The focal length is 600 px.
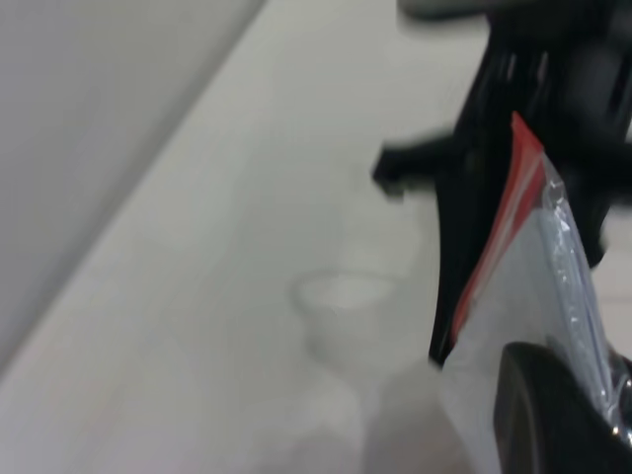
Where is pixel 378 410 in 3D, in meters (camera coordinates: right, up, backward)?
(0.033, -0.098, -0.356)

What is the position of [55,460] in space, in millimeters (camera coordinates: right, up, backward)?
(-140, -114, -321)

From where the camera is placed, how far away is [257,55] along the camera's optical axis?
63.4 centimetres

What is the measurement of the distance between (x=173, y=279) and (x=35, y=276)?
0.087 m

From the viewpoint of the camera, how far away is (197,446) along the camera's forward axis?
336mm

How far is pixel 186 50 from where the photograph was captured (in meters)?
0.522

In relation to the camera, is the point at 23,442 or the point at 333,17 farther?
the point at 333,17

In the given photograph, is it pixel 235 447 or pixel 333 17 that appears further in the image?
pixel 333 17

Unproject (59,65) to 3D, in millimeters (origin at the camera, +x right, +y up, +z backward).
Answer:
(-165, 112, -384)

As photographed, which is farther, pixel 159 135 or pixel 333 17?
pixel 333 17

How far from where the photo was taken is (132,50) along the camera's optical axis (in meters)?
0.453

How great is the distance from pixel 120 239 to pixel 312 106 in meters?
0.229

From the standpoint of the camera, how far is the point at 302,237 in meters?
0.452

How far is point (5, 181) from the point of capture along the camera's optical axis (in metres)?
0.362

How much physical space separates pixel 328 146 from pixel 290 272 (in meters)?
0.152

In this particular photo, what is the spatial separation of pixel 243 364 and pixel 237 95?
303 mm

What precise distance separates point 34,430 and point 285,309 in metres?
0.161

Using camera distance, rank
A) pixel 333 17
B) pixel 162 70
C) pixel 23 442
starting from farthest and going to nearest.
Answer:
pixel 333 17 > pixel 162 70 > pixel 23 442

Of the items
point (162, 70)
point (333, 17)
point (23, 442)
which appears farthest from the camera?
point (333, 17)

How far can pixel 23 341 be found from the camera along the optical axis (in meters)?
0.374

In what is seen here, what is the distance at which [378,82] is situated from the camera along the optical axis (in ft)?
1.998

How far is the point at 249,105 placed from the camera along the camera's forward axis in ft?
1.874

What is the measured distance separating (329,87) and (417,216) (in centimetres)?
19.4
